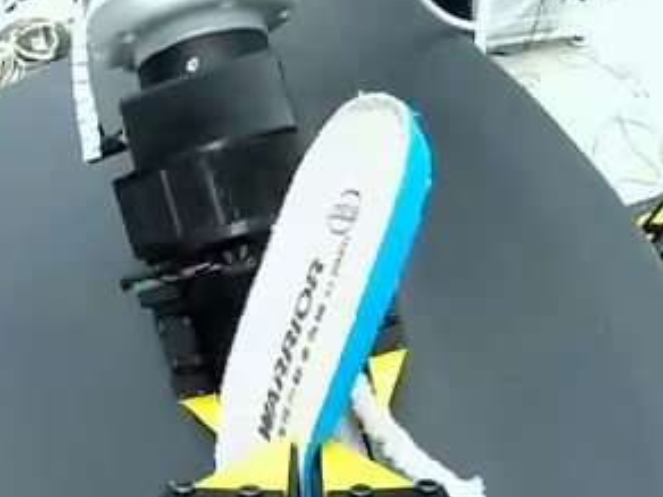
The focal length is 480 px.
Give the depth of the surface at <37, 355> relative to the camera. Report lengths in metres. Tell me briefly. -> The depth of the surface at <37, 355> is 0.274 metres.
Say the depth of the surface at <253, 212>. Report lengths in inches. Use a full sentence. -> The surface at <253, 212> lies at roughly 6.8 inches from the camera.
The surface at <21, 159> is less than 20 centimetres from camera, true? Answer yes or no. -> No.
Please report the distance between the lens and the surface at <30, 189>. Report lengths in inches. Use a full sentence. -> Looking through the camera, the surface at <30, 189> is about 14.3 inches away.
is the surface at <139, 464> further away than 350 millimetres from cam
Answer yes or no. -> No.
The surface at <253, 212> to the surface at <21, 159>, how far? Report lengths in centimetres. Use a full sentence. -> The actual distance between the surface at <253, 212> and the surface at <21, 159> is close to 35.3 centimetres.
